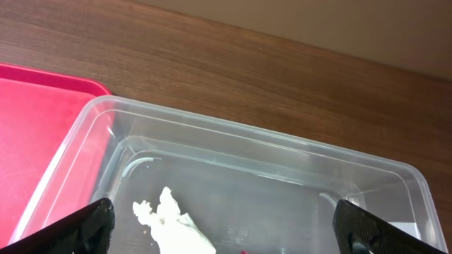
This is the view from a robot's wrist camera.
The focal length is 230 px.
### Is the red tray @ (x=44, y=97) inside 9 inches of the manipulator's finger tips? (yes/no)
No

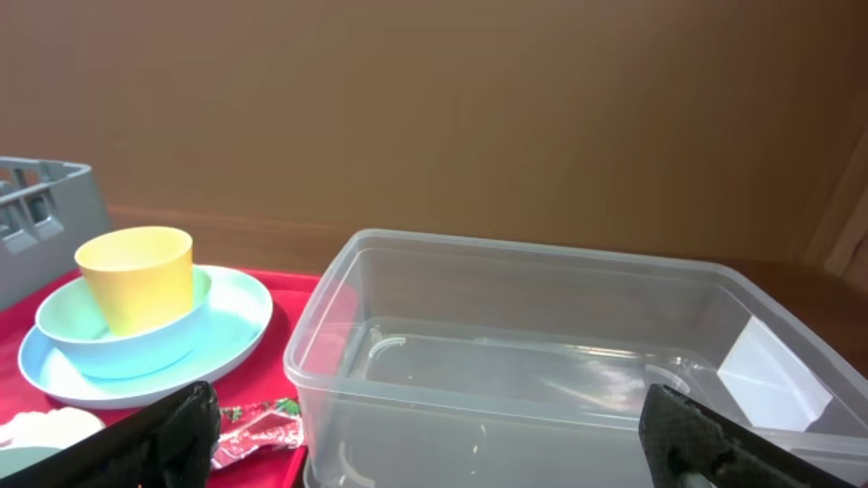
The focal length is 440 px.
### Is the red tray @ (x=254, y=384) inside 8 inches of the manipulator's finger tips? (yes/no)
No

